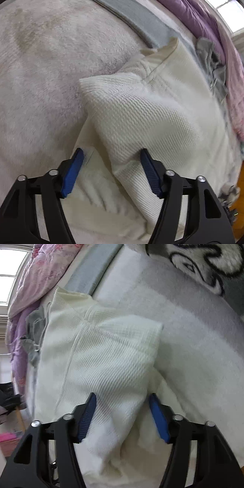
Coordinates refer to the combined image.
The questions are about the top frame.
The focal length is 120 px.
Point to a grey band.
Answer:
(140,20)

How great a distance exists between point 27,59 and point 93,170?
18.8 cm

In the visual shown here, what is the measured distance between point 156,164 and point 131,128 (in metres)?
0.040

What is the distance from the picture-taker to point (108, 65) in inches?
6.08

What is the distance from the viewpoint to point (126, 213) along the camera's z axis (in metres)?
0.144

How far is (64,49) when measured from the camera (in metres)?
0.132

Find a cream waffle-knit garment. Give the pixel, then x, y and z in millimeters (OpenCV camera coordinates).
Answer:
(142, 112), at (18, -8, 104)

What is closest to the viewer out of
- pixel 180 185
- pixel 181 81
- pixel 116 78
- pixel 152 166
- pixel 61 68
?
pixel 180 185

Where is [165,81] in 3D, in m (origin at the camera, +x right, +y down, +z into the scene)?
(0.060, -0.054, 0.140)

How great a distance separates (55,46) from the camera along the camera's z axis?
12.6 cm

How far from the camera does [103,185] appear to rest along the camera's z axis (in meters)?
0.132

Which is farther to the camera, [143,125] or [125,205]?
[125,205]

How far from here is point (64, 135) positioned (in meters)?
0.129

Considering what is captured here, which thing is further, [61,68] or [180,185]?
[61,68]

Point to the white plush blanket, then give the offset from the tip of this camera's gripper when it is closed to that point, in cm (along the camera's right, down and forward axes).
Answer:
(27, 94), offset (-11.4, -7.1, -1.9)

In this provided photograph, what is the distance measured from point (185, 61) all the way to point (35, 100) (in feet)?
0.777

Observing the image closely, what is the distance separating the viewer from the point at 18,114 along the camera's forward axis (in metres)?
0.105

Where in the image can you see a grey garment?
(211, 62)

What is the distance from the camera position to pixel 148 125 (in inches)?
4.25

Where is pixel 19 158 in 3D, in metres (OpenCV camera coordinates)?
(-0.137, 0.052, 0.102)
